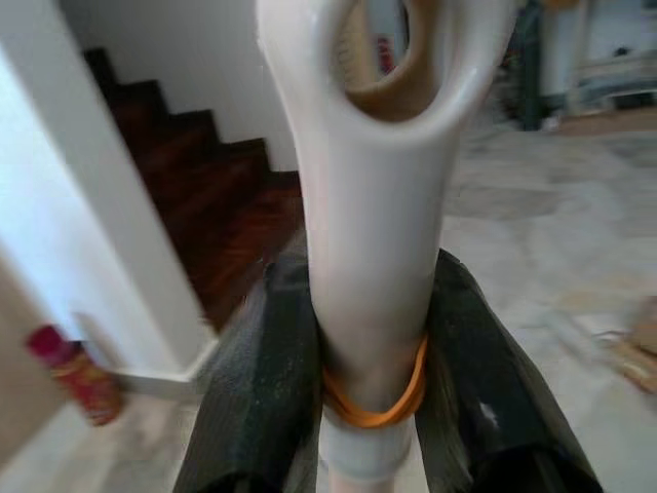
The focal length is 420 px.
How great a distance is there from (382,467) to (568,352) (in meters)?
1.065

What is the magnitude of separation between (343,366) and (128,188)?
38.63 inches

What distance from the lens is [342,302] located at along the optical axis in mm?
64

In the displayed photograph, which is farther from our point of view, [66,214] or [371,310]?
[66,214]

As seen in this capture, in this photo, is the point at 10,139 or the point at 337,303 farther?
the point at 10,139

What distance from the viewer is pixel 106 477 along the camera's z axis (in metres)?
0.967

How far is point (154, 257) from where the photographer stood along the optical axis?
98.9 cm

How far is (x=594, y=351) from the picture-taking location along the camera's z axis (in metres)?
0.965

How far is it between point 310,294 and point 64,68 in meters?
1.009

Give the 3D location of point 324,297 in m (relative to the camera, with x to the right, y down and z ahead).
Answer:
(-0.001, 0.008, 0.066)

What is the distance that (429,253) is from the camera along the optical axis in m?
0.064

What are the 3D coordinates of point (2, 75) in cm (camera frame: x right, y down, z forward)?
(-61.7, -31.9, 77.6)

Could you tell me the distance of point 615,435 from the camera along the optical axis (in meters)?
0.815

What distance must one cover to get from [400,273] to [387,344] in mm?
14

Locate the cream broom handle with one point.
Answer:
(375,236)

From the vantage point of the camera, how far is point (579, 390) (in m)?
0.897

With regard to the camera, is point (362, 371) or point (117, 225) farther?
point (117, 225)

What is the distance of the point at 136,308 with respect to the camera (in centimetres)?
98.6
